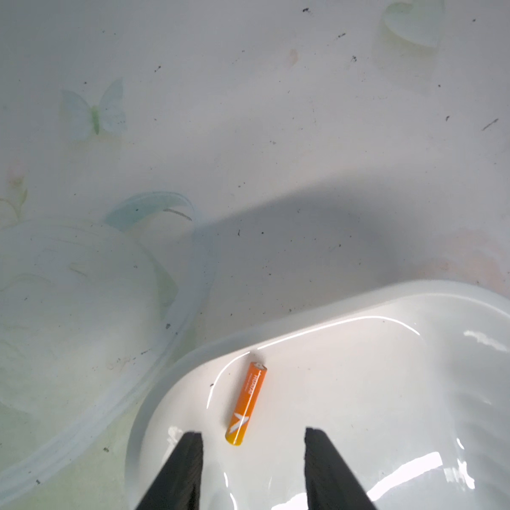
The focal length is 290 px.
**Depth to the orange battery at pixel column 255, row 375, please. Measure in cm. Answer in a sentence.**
The camera sees the orange battery at pixel column 255, row 375 at a depth of 15.8 centimeters.

